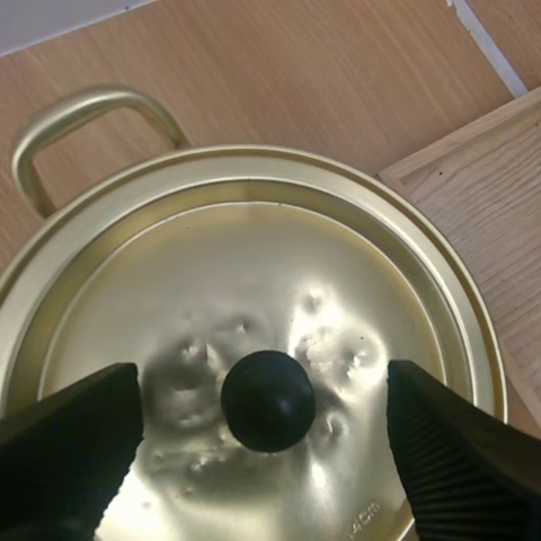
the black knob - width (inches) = 1.0
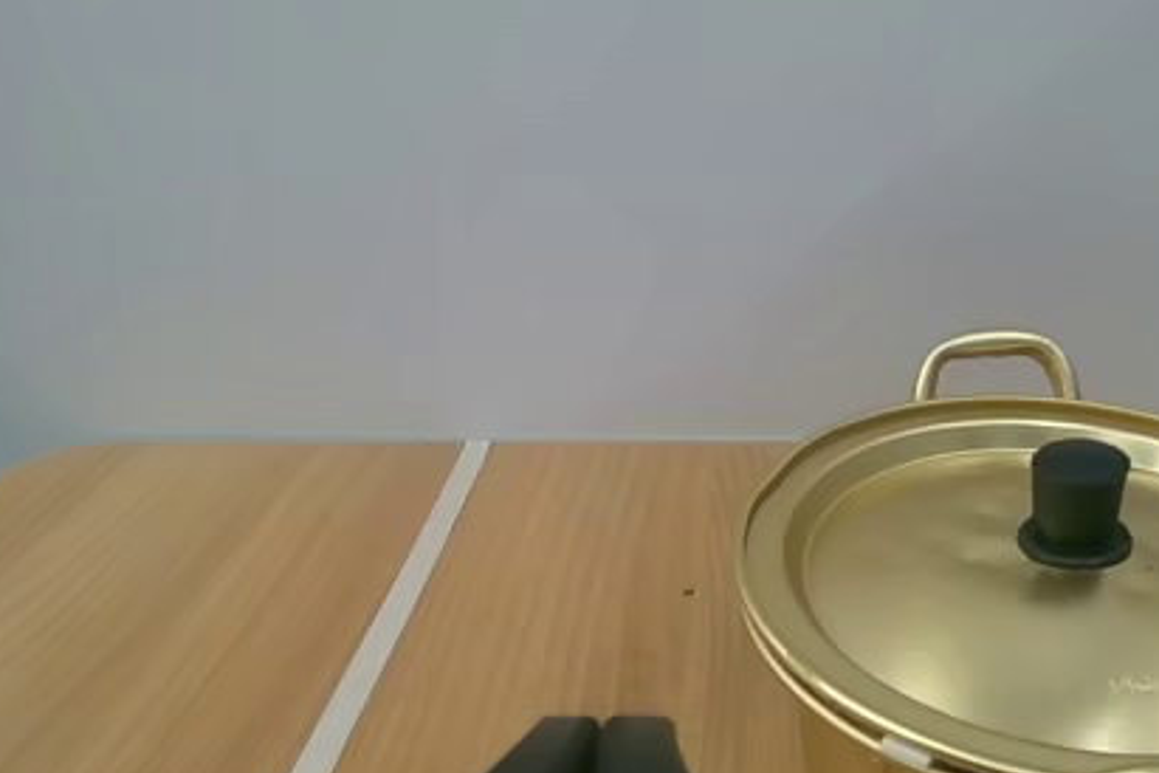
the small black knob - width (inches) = 0.8
